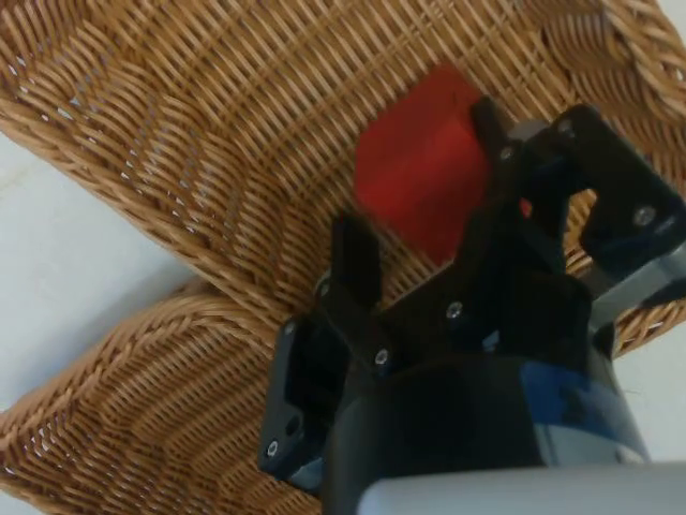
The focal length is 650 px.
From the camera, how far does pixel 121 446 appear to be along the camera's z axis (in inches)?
16.22

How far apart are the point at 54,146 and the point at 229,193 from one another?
0.07m

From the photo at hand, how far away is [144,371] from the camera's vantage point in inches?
15.09

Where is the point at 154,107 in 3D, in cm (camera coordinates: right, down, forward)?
(-7.7, -6.5, 26.4)

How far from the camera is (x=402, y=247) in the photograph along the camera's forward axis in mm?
319

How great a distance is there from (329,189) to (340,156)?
0.71 inches

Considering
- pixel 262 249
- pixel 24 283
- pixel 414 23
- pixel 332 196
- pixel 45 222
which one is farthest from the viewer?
pixel 24 283

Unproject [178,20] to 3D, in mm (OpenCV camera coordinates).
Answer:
(-65, -97, 258)

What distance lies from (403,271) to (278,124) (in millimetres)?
98

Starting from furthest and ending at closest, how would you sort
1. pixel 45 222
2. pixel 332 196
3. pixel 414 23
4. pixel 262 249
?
pixel 45 222
pixel 332 196
pixel 262 249
pixel 414 23

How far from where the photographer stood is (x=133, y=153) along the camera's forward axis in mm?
252

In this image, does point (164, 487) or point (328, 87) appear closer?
point (328, 87)

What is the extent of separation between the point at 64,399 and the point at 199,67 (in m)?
0.17

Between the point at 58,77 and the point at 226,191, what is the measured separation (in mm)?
76

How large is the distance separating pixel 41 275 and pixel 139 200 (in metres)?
0.14

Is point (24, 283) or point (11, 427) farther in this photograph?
point (24, 283)

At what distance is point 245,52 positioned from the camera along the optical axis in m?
0.27

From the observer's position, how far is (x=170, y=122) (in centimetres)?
26.8

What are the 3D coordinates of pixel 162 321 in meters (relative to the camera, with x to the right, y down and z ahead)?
(-0.080, 0.023, 0.287)

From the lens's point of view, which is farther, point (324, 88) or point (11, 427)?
point (11, 427)

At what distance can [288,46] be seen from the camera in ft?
0.87

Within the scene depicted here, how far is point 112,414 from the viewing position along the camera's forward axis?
1.320 ft

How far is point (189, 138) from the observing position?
27.1cm
